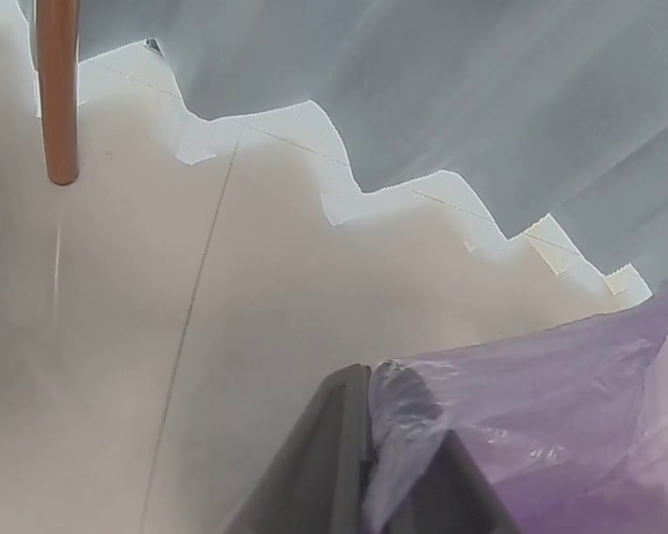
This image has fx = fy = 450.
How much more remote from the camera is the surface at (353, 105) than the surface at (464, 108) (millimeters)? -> 83
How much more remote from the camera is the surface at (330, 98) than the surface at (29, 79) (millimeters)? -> 112
